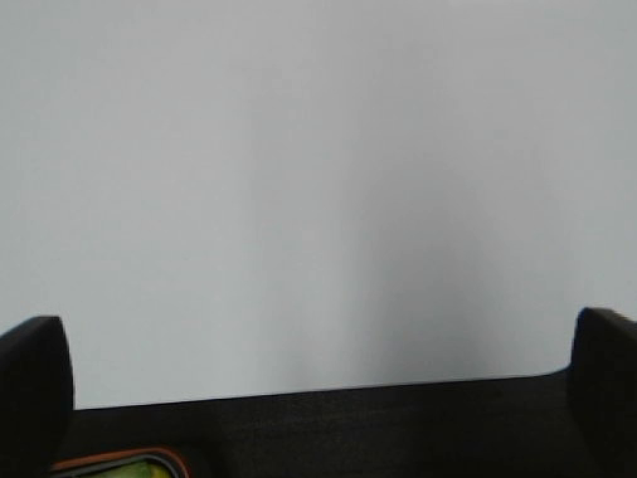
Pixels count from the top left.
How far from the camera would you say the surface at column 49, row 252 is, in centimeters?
36.6 centimeters
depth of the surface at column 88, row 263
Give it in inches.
14.3 inches
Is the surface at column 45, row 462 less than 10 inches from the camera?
Yep
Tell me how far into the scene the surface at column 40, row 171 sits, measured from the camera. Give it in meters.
0.380 meters
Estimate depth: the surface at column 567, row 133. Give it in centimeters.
36.3 centimeters
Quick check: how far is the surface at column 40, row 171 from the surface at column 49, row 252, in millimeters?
52 millimeters
